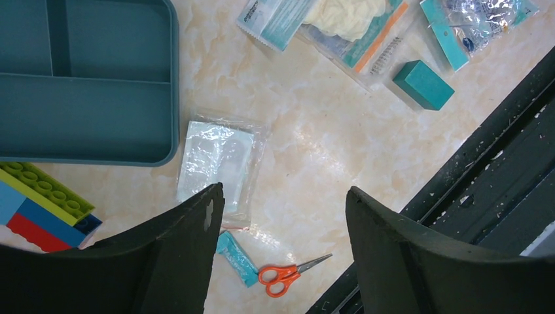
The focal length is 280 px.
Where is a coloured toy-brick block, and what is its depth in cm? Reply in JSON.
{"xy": [417, 80], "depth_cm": 27.4}
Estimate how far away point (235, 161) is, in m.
0.299
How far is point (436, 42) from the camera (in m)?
0.292
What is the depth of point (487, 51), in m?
0.298
